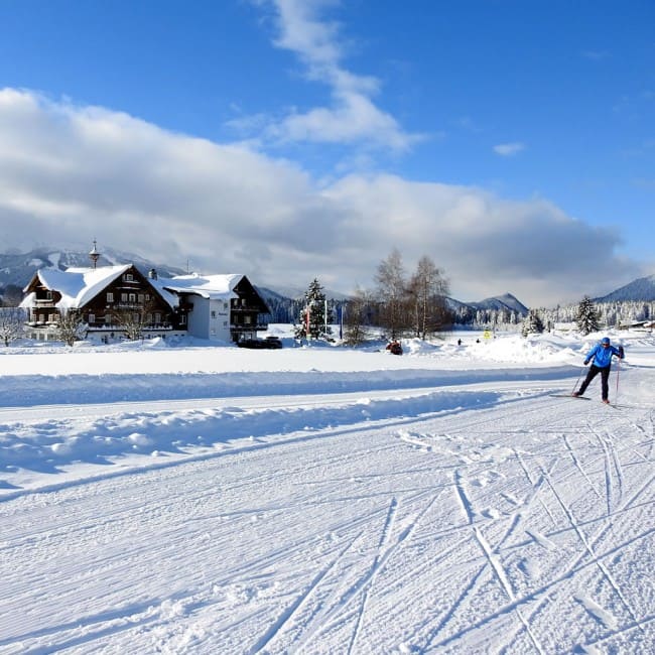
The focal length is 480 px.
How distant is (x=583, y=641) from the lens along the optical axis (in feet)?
9.67

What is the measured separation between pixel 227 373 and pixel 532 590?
12.3 metres

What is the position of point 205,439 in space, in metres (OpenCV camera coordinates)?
(-1.91, 1.75, 7.53)

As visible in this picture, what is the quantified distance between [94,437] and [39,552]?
11.1 feet

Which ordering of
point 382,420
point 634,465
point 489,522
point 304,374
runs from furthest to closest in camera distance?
point 304,374 > point 382,420 > point 634,465 > point 489,522

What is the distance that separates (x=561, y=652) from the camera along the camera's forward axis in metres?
2.85

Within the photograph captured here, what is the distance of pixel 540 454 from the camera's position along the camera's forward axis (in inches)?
277

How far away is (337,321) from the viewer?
2375 inches

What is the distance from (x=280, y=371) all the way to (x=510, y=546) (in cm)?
1219

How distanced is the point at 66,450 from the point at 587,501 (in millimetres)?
6429

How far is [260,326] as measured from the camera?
57656mm

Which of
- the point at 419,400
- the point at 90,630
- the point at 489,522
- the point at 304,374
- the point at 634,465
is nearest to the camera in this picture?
the point at 90,630

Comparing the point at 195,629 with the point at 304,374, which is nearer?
the point at 195,629

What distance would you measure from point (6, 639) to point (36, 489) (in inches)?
106

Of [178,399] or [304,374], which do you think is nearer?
[178,399]

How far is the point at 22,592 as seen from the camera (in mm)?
3289

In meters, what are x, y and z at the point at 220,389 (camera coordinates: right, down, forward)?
(-2.98, 1.72, 13.41)

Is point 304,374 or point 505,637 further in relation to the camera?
point 304,374

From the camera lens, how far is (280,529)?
4324 millimetres

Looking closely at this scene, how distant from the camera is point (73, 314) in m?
40.9

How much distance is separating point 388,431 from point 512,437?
2.08 meters

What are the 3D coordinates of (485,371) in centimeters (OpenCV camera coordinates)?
(613, 171, 1881)

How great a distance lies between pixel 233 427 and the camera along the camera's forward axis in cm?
828
